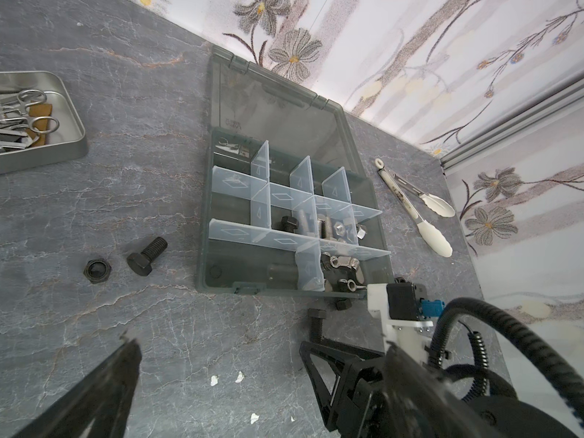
Fill the blank with right or left so the sentence is correct for the camera view: 'The gripper is not to the ___ of the black nut at (98, 269).'
Format: JSON

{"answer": "left"}

Where would you grab the black screw at (139, 260), its right or left side, to pull it in toward the middle of the image? Format: JSON

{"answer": "right"}

